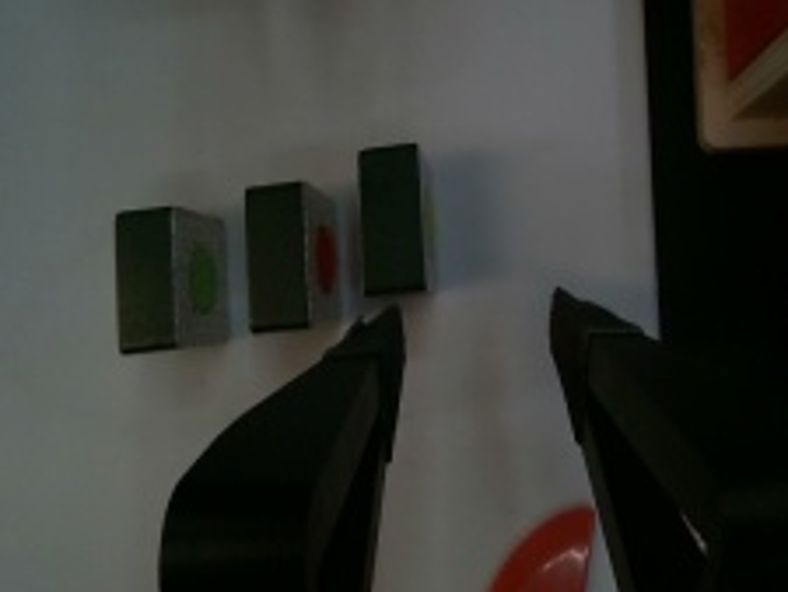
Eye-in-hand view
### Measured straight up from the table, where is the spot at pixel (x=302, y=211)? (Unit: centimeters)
Its height is 3.3 cm.

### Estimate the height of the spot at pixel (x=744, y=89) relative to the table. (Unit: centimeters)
It's 1.9 cm up.

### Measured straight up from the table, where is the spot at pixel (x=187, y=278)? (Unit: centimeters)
It's 2.5 cm up.

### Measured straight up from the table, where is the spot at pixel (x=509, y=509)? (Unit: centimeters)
It's 0.0 cm up.

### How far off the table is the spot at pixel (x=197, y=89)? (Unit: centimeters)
Its height is 0.0 cm.

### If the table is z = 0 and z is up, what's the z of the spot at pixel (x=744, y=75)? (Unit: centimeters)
Its height is 2.0 cm.

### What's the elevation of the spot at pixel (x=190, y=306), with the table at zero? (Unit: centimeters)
Its height is 2.4 cm.

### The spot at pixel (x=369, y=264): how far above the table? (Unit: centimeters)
Its height is 3.3 cm.

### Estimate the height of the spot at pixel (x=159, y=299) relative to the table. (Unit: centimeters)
It's 3.3 cm up.

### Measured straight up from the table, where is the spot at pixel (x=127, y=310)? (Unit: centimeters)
It's 3.4 cm up.

